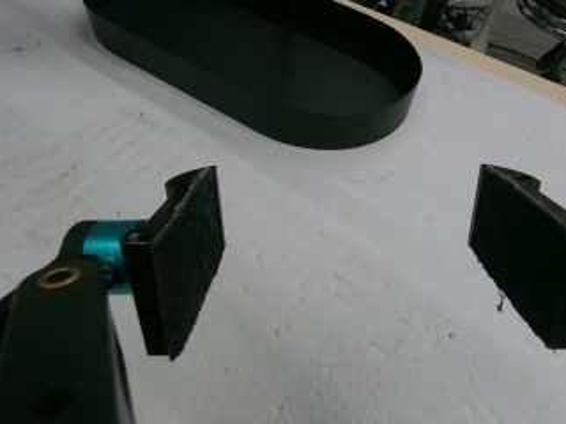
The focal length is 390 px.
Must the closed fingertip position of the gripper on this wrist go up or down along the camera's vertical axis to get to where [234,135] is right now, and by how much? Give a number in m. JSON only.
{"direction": "up", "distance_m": 0.059}

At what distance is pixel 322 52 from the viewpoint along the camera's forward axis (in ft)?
1.113

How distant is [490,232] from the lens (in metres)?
0.099

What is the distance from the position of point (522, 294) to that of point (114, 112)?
27.0 cm

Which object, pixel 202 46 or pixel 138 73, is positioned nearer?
pixel 138 73

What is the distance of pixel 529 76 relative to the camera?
0.362 metres

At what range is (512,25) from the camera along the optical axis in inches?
71.02

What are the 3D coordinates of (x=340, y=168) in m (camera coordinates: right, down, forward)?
(0.038, -0.028, 0.251)

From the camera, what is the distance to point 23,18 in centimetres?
34.5

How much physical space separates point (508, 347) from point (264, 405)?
121 mm

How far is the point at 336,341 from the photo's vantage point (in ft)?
0.588

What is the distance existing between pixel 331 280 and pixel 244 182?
82 mm

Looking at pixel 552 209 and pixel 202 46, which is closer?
pixel 552 209

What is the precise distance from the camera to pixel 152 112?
0.277 meters

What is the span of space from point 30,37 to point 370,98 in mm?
279

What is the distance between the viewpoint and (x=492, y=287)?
200 mm

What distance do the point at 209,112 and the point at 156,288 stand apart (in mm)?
221

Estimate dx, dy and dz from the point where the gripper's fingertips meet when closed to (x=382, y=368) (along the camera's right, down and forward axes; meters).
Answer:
(0.027, 0.065, 0.061)

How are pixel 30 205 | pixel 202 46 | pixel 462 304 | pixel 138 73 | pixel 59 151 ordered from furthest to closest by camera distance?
pixel 202 46
pixel 138 73
pixel 59 151
pixel 30 205
pixel 462 304

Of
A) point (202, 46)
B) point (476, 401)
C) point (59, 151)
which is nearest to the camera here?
point (476, 401)

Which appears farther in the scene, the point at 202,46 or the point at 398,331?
the point at 202,46

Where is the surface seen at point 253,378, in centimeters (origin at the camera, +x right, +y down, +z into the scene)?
(-1.2, 7.3, 16.8)

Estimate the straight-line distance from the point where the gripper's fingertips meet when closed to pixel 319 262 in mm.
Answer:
97

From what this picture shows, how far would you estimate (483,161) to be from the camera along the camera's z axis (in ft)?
0.860

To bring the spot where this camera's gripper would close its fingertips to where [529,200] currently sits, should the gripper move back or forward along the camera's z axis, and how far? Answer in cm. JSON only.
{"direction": "back", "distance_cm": 2.9}

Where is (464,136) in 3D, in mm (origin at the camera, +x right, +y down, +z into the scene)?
(136, -57, 278)
